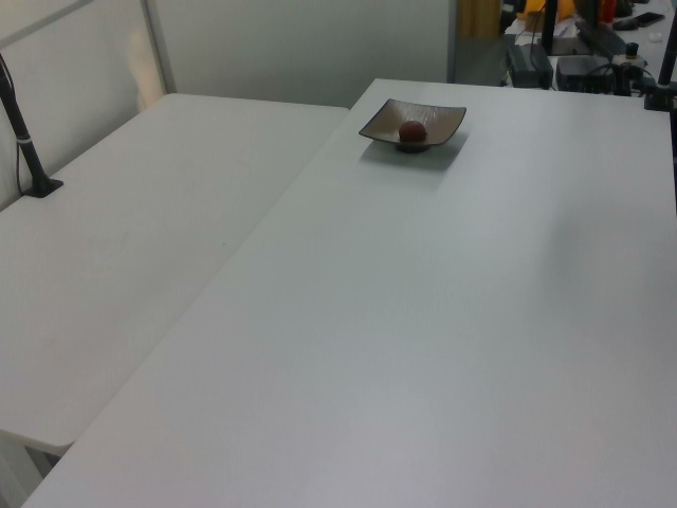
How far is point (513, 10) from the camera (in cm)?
106.6
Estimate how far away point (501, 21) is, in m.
1.078
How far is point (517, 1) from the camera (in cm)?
105.0
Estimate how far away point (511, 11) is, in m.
1.062
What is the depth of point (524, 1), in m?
1.139
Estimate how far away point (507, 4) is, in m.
1.059
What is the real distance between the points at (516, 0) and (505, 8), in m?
0.031
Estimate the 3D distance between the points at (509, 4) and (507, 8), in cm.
0.9
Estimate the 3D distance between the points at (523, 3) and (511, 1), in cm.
12.1
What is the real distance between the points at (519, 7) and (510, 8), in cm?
10.3
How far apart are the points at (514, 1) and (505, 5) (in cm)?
2.8
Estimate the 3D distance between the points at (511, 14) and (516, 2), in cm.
2.4
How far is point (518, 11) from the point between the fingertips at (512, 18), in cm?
4.4
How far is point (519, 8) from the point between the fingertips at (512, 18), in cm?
4.4
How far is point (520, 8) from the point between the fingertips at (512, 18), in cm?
4.4
